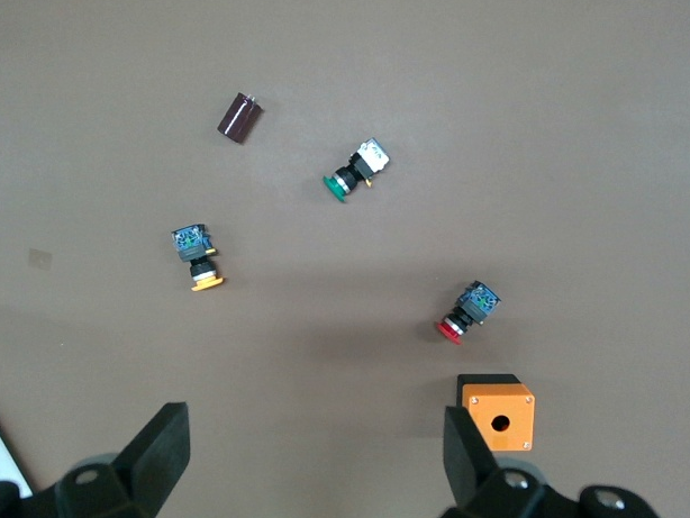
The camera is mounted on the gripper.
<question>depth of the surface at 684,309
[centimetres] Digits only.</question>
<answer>54.8</answer>
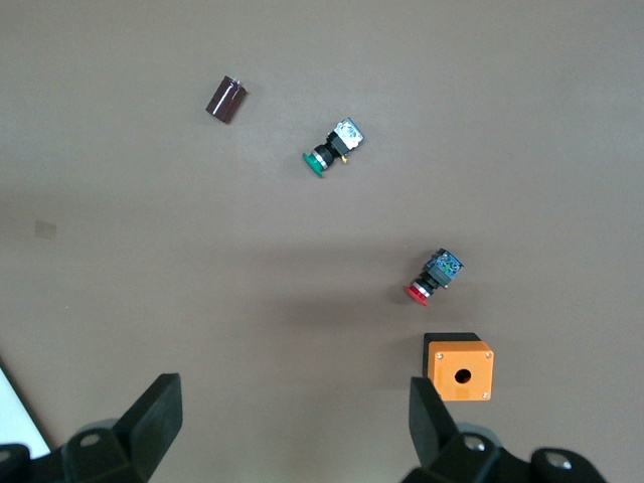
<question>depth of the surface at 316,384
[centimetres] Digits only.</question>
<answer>58.5</answer>
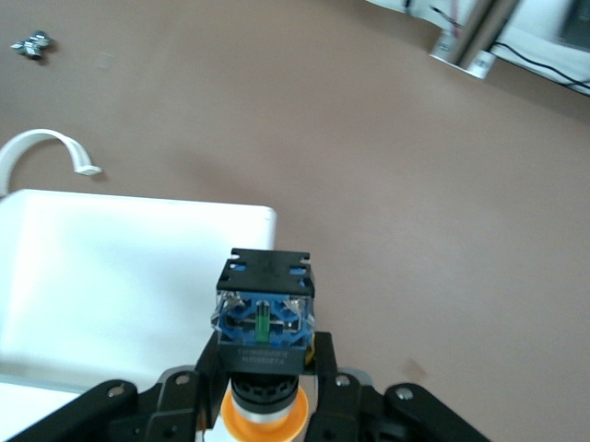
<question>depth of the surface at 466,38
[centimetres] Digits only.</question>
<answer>49.3</answer>
